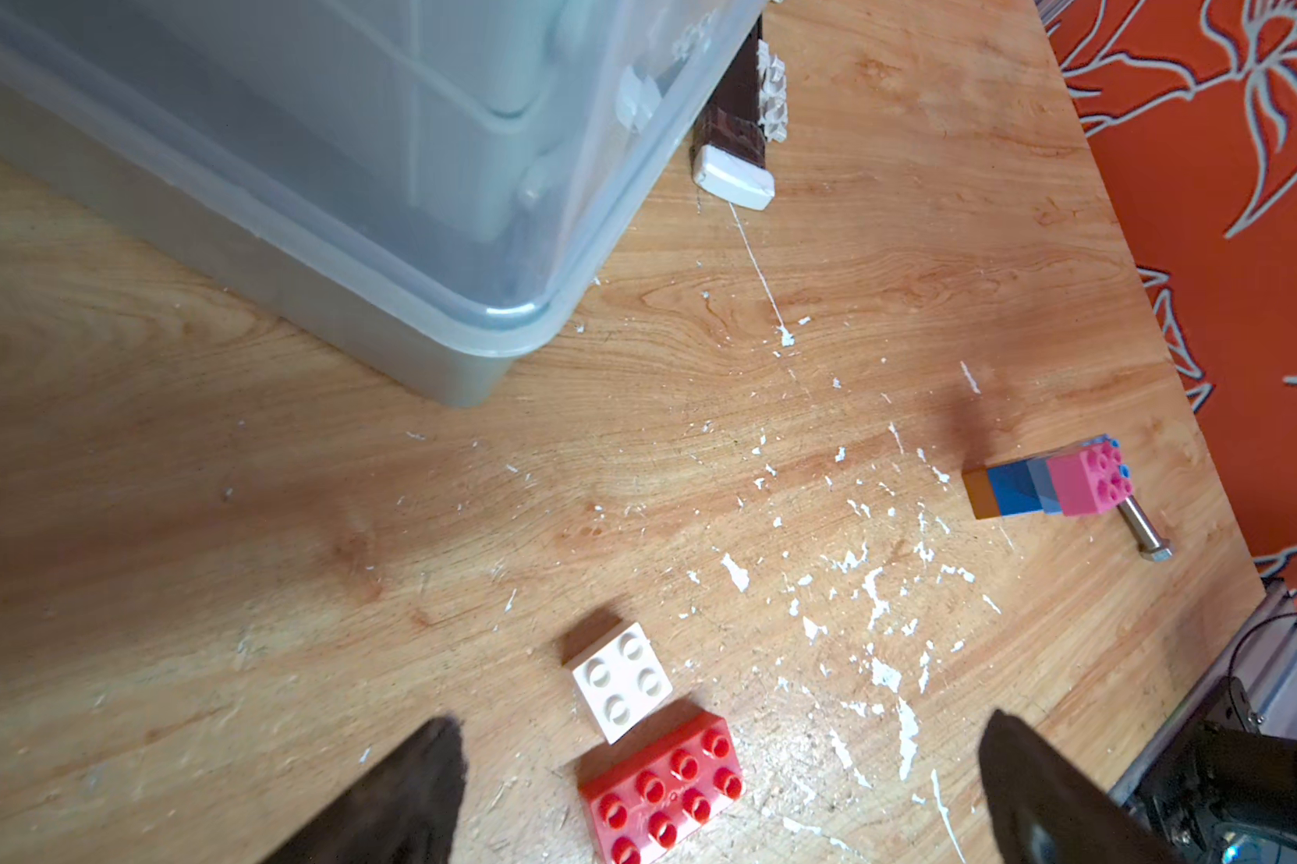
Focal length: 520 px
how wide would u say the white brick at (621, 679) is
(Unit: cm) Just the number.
3.3

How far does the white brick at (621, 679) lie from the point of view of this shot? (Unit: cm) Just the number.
21.6

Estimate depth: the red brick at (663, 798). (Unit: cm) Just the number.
21.2

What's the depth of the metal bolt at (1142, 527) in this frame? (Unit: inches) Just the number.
18.1

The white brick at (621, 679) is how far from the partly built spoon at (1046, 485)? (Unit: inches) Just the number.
10.2

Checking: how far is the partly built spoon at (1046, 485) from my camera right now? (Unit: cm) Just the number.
30.7

